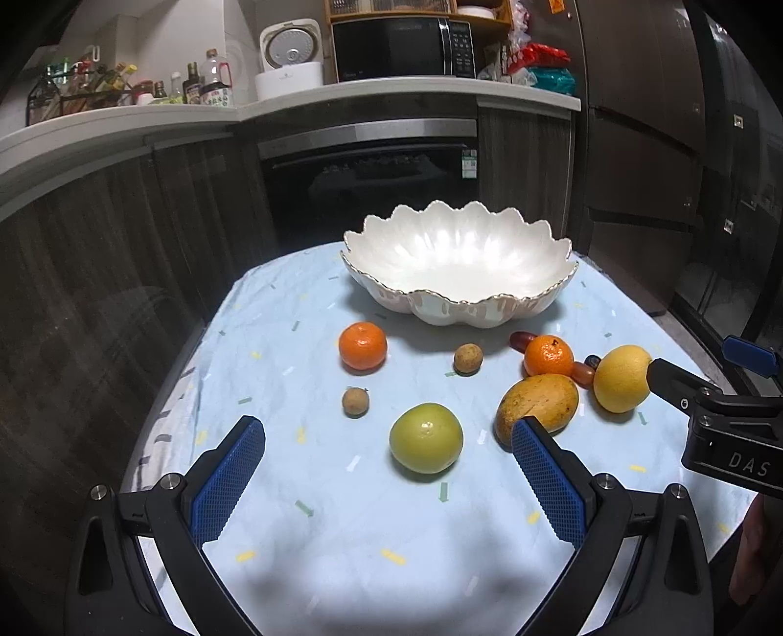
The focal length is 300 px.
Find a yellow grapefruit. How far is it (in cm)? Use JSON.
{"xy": [623, 378], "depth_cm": 17.7}
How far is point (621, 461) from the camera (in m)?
0.165
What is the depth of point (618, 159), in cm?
60.0
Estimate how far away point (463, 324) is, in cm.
28.8
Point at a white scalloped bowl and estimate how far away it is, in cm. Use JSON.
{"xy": [457, 267], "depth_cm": 41.4}
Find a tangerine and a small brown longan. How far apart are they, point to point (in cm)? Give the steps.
Tangerine: at (362, 345), depth ~ 26.1 cm
Small brown longan: at (355, 401), depth ~ 23.0 cm
Difference across the image ~ 4.3 cm
Depth difference = 26.1 - 23.0 = 3.1 cm
Straight-line distance = sqrt(difference across the image**2 + depth difference**2) = sqrt(4.3**2 + 3.1**2) = 5.3 cm
